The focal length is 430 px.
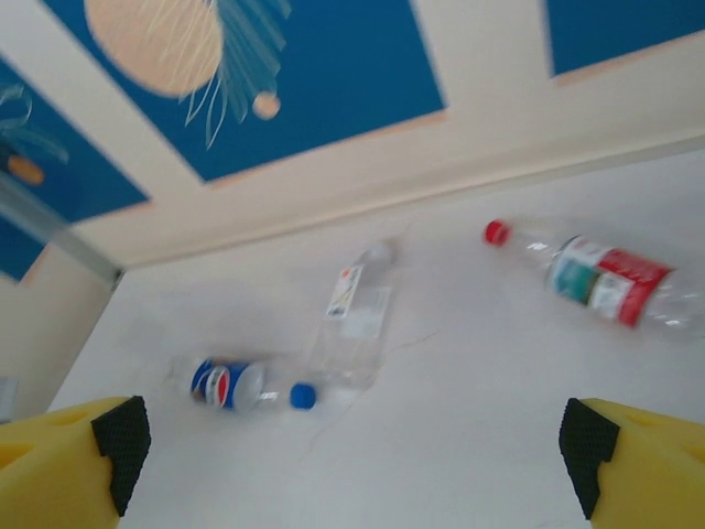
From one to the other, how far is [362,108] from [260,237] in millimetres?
334

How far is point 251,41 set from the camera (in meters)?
0.521

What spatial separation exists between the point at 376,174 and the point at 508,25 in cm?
26.3

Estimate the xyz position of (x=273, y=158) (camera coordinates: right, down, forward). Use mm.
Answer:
(-117, -162, 660)

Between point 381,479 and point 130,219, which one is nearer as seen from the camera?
point 381,479

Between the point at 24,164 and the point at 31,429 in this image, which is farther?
the point at 24,164

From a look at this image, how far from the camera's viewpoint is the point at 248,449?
0.526 m

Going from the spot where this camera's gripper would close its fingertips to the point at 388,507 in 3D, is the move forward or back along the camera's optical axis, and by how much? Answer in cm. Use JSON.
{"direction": "forward", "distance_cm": 32.3}

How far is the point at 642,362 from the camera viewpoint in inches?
15.64

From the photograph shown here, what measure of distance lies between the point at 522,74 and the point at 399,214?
0.251m

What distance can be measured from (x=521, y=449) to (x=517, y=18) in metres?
0.439

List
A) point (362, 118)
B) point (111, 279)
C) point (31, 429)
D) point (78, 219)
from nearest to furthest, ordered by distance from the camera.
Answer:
point (31, 429) < point (362, 118) < point (78, 219) < point (111, 279)

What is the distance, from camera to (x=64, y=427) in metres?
0.075

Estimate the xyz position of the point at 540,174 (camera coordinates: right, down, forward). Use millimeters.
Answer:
(263, -124, 595)

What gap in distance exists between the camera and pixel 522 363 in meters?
0.445

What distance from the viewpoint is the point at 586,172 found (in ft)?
1.842

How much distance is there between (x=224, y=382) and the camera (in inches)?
21.06

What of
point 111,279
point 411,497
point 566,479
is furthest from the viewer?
point 111,279

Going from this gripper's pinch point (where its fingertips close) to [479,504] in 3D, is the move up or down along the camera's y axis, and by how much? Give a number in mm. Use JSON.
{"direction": "down", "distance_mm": 181}

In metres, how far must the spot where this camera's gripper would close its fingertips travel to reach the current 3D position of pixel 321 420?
0.440

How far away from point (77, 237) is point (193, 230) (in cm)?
28.1

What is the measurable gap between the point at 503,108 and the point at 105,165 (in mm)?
637

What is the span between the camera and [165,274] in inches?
33.52

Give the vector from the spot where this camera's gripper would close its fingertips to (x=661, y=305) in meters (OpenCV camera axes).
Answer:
(0.269, 0.002, 0.278)

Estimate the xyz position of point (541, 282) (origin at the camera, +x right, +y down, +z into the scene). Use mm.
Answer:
(217, 21, 491)

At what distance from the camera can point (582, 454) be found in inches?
3.45

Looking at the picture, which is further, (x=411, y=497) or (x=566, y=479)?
(x=411, y=497)
